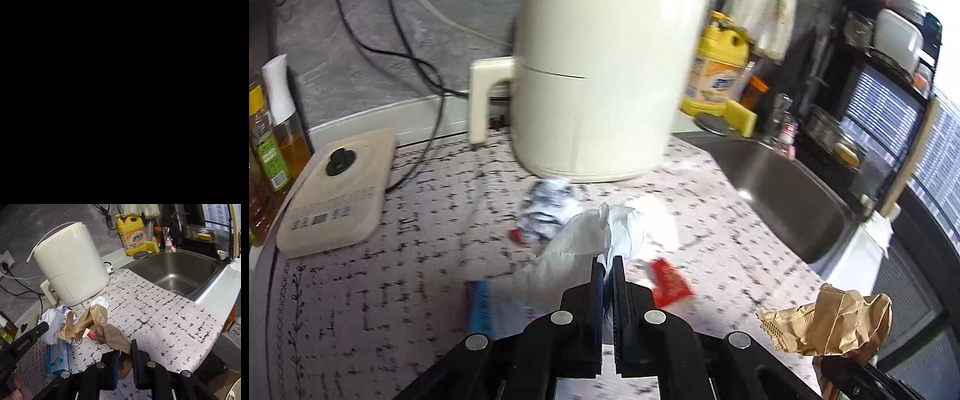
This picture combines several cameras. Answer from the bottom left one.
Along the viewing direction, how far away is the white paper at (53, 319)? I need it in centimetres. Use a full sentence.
In this image, the depth of the white paper at (53, 319) is roughly 20 centimetres.

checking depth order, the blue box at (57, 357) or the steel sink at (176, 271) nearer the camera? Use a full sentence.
Looking at the blue box at (57, 357) and the steel sink at (176, 271), what sits nearer the lens is the blue box.

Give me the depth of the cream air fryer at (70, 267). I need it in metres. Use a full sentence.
From where the picture was taken, the cream air fryer at (70, 267) is about 0.31 metres away.

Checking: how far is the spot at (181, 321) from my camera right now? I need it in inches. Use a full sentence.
The z-distance from the camera to the spot at (181, 321) is 8 inches.

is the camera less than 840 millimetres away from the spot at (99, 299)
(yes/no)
Yes.

